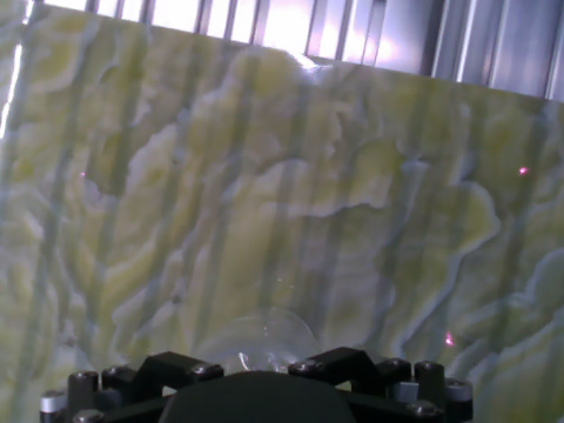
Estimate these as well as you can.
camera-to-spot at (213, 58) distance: 0.37 m
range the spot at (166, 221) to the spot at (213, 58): 0.12 m
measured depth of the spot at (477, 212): 0.37 m
